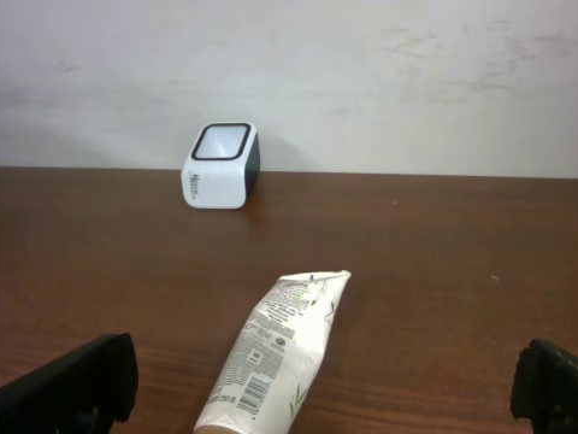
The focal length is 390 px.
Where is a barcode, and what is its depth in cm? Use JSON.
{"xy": [257, 389], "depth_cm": 23.8}
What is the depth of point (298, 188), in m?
0.596
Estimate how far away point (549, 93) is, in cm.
52.5
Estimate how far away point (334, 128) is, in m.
0.605
